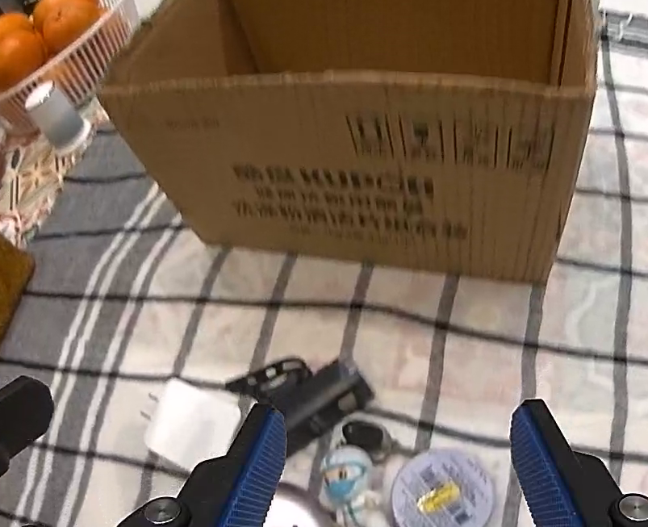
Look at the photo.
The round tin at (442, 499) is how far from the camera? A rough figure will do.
The depth is 21 cm.
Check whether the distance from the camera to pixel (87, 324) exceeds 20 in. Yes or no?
no
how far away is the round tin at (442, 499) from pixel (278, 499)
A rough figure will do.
It's about 8 cm.
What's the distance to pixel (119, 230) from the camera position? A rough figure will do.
Close to 38 cm.
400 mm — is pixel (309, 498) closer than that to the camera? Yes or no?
yes
